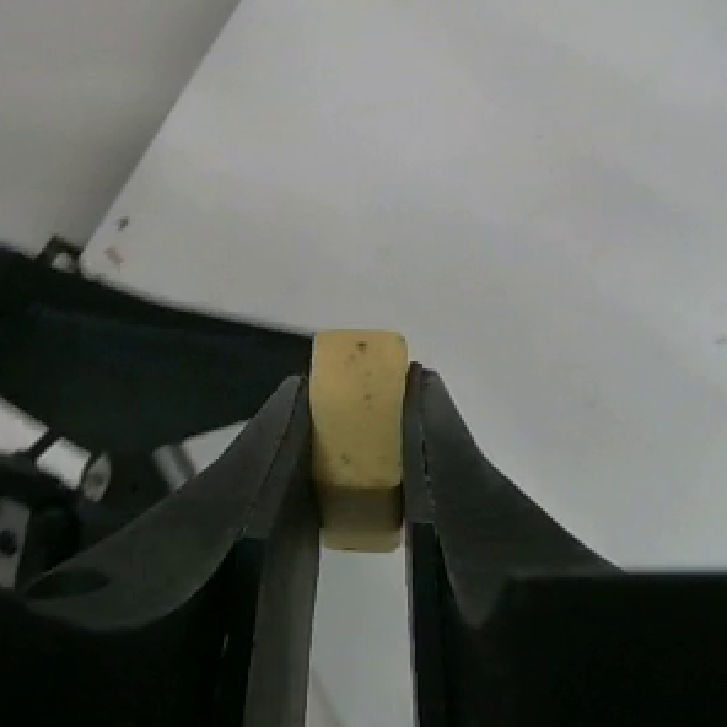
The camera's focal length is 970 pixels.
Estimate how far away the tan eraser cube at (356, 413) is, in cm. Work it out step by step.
Real size ≈ 3.0 cm
Endpoints: (350, 551), (360, 330)
Size in the image = √((360 - 350)² + (551 - 330)²) = 221 px
Depth = focal length · real size / size in the image = 970 · 3.0 / 221 = 13.2 cm
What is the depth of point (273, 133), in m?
0.587
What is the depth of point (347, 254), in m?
0.498
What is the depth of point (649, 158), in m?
0.388
